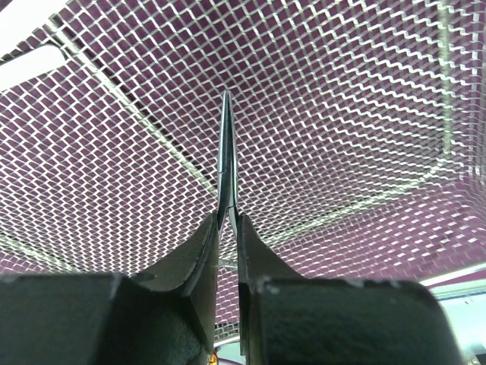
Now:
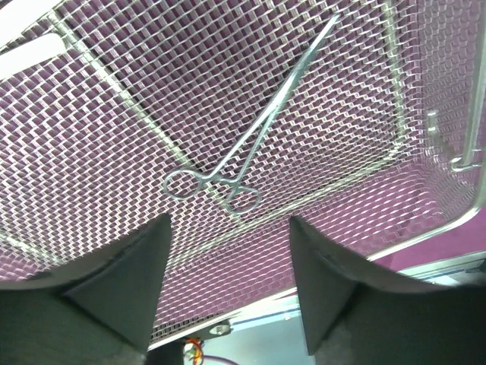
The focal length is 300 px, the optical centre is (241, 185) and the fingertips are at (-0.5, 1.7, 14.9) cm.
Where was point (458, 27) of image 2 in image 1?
out of view
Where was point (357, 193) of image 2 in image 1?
[390, 212]
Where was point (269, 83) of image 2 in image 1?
[293, 96]
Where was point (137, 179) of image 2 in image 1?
[147, 194]
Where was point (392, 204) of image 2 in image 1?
[432, 228]
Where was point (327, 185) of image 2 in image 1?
[356, 202]
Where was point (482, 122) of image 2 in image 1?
out of view
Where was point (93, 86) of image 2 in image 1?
[99, 99]
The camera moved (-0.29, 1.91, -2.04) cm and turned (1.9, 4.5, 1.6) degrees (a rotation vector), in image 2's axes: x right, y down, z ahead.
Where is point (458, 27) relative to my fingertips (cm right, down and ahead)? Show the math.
Match in image 1: out of view, so can't triangulate
Depth by eye ≈ 13.9 cm
Right of the camera ≈ 10.2 cm
Down from the camera ≈ -7.4 cm
Offset = (right, down, depth) - fingertips = (10.2, -7.4, 13.9) - (-0.5, 1.7, 14.9) = (10.7, -9.1, -1.0) cm
Is that point where the fingertips would close? no
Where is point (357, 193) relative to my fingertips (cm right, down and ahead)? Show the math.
Match in image 1: (390, 212)
Lens distortion: small
Without the rotation = (390, 212) rotated by (-1.9, -4.5, -1.6) degrees = (363, 217)
Disparity in y = 217 - 193 = 24 px
Pixels from centre = 217 - 185 = 32 px
Depth = (focal length * move down - pixels from centre * move ahead) / disparity = (300 * 1.91 - 32 * (-2.04)) / 24 = (573 - (-65.28)) / 24 = 638.28 / 24 = 26.6 cm
Right of the camera = (x - centre x) * depth / focal length = (357 - 241) * 26.6 / 300 = 10.3 cm
Down from the camera = (y - centre y) * depth / focal length = (193 - 185) * 26.6 / 300 = 0.7 cm
Offset = (right, down, depth) - fingertips = (10.3, 0.7, 26.6) - (-0.5, 1.7, 14.9) = (10.8, -1.0, 11.7) cm
Is that point where the fingertips would close? no
